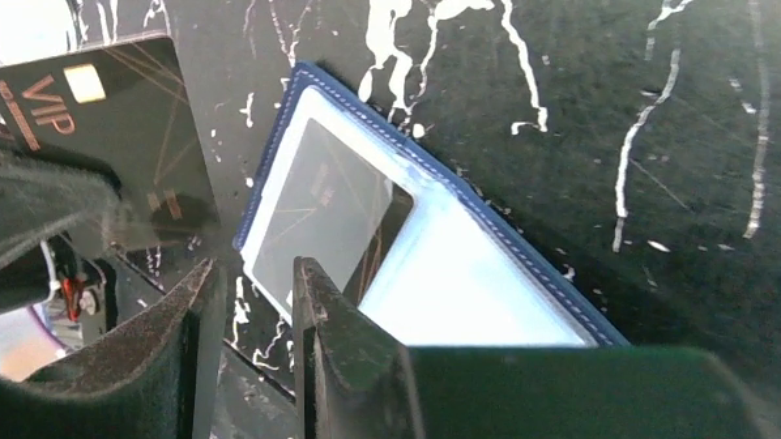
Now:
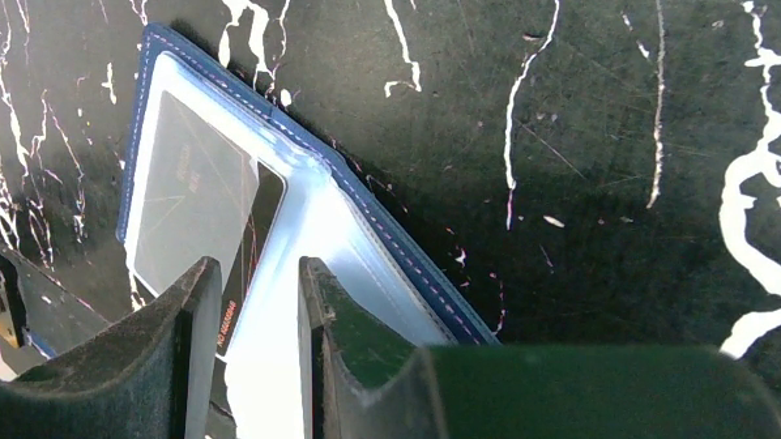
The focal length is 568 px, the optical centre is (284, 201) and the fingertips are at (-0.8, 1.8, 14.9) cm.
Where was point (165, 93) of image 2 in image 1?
[310, 120]
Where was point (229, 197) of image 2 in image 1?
[359, 212]
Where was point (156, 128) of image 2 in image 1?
[296, 149]
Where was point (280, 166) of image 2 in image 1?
[412, 187]
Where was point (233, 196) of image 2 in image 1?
[363, 211]
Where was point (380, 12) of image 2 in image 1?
[515, 65]
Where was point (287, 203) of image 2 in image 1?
[415, 218]
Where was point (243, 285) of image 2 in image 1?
[362, 287]
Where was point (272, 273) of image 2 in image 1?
[389, 278]
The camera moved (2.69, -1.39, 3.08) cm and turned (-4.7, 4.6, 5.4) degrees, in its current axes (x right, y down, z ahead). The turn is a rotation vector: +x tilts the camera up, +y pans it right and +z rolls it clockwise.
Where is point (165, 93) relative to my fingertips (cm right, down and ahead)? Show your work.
Match in image 1: (310, 120)
Lens distortion: small
With the camera's turn undone = (310, 120) rotated by (4.7, -4.6, -5.4) degrees = (254, 72)
Parallax in x = 254 − 165 = 89 px
Pixels from centre = 254 − 284 = -30 px
Depth = (focal length × move right − pixels from centre × move ahead) / parallax = (568 × 2.69 − (-30) × 3.08) / 89 = (1527.92 − (-92.4)) / 89 = 1620.32 / 89 = 18.2 cm
Right of the camera = (x − centre x) × depth / focal length = (165 − 284) × 18.2 / 568 = -3.8 cm
Down from the camera = (y − centre y) × depth / focal length = (93 − 201) × 18.2 / 568 = -3.5 cm
Offset = (right, down, depth) − fingertips = (-3.8, -3.5, 18.2) − (-0.8, 1.8, 14.9) = (-3.0, -5.3, 3.3) cm
Between the fingers? no
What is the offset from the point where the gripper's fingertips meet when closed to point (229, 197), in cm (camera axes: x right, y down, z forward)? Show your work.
Match in image 1: (359, 212)
Lens distortion: small
With the camera's turn undone = (359, 212) rotated by (4.7, -4.6, -5.4) degrees = (312, 161)
Parallax in x = 312 − 229 = 83 px
Pixels from centre = 312 − 284 = 28 px
Depth = (focal length × move right − pixels from centre × move ahead) / parallax = (568 × 2.69 − 28 × 3.08) / 83 = (1527.92 − 86.24) / 83 = 1441.68 / 83 = 17.4 cm
Right of the camera = (x − centre x) × depth / focal length = (229 − 284) × 17.4 / 568 = -1.7 cm
Down from the camera = (y − centre y) × depth / focal length = (197 − 201) × 17.4 / 568 = -0.1 cm
Offset = (right, down, depth) − fingertips = (-1.7, -0.1, 17.4) − (-0.8, 1.8, 14.9) = (-0.9, -1.9, 2.5) cm
Between the fingers? no
